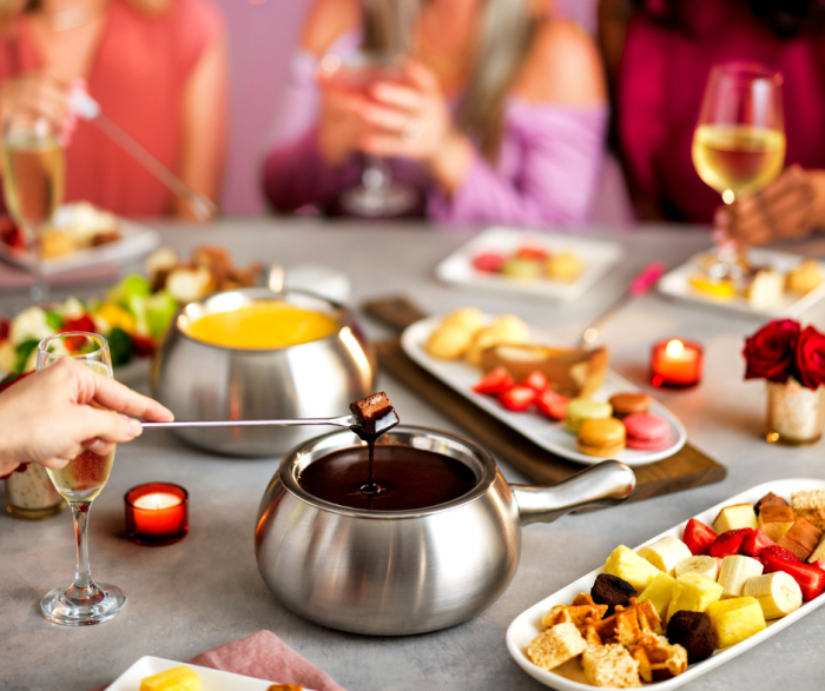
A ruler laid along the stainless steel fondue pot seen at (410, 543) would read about 26 cm.
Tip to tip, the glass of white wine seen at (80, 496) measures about 21 cm.
